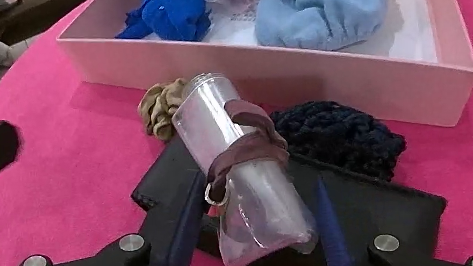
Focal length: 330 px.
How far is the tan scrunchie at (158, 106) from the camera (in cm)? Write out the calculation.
True span ≈ 3.3 cm
Edge pixels: (152, 135), (166, 83)
Span in pixels = √((166 − 152)² + (135 − 83)²) = 54 px
Depth = focal length × true span / span in pixels = 330 × 3.3 / 54 = 20.2 cm
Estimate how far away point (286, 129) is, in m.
0.16
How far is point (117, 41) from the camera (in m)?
0.21
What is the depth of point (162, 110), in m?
0.19
